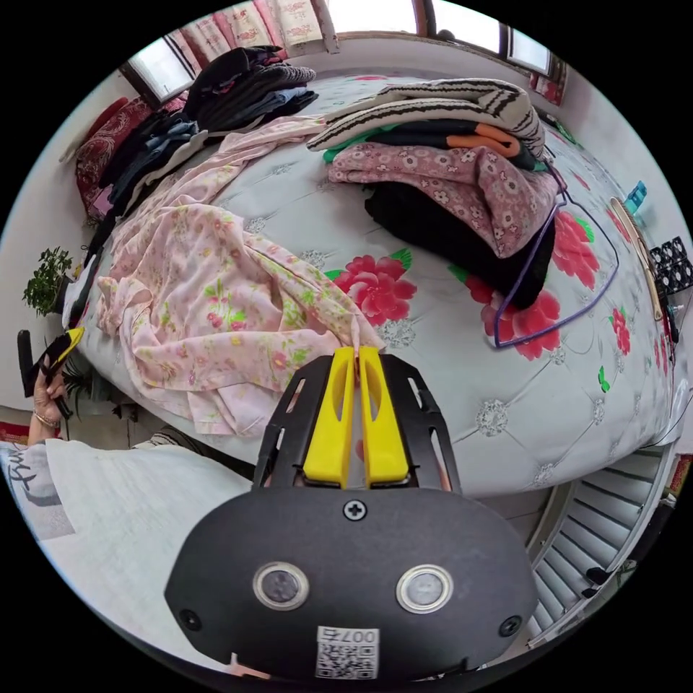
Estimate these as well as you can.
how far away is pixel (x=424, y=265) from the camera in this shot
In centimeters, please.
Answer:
Maybe 19 cm.
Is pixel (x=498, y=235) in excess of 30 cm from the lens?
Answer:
No
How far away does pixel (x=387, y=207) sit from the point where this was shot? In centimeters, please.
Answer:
Pixel (x=387, y=207) sits about 18 cm away.
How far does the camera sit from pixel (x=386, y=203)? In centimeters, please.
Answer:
18 cm or so.
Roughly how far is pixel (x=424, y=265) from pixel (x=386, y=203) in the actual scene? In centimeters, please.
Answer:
Estimated: 8 cm.
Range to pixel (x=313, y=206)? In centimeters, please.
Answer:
That's 22 cm.
